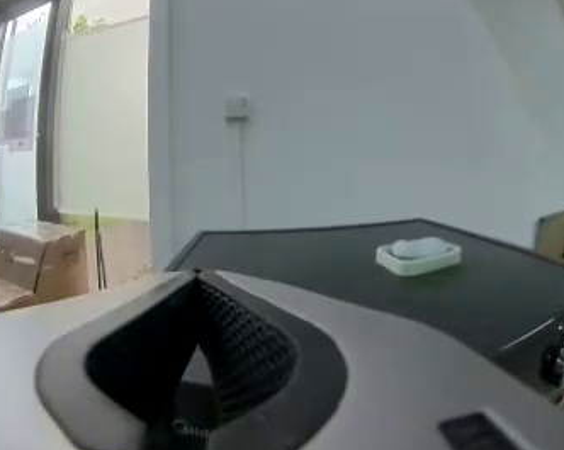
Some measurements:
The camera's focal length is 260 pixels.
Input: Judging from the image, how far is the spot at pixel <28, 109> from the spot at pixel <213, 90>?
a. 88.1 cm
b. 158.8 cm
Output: b.
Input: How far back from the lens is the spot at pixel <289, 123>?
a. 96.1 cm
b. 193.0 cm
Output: a.
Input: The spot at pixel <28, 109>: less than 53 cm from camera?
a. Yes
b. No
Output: b.
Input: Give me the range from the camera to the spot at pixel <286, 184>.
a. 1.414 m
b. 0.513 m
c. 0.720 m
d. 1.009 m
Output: d.
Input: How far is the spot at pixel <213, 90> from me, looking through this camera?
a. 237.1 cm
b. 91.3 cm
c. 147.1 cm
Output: b.
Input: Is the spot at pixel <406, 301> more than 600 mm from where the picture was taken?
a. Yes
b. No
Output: b.
